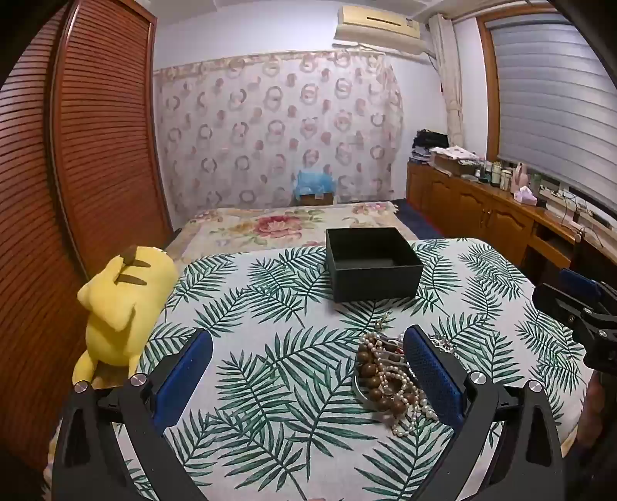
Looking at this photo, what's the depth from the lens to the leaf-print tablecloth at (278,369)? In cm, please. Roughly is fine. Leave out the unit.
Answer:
24
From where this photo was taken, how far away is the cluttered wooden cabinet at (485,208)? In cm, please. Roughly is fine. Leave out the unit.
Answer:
123
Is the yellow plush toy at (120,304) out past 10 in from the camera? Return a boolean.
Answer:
True
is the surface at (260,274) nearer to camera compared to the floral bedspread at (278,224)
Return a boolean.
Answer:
True
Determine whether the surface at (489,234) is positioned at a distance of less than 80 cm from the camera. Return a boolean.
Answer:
False
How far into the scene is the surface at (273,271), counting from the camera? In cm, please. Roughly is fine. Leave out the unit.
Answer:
40
